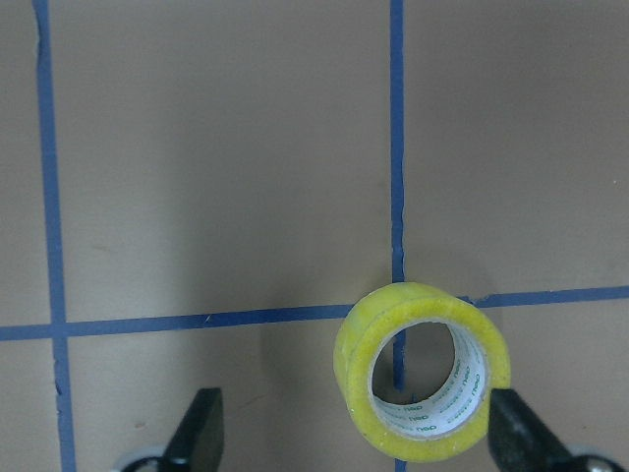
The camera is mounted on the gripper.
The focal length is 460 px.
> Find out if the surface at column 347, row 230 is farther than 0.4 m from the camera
no
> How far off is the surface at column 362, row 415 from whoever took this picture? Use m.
0.273 m
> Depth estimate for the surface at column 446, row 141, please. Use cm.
31.6 cm
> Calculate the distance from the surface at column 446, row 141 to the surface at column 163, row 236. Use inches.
7.9 in
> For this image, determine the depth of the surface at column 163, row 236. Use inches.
12.0 in
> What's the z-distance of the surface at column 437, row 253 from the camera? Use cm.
32.6 cm
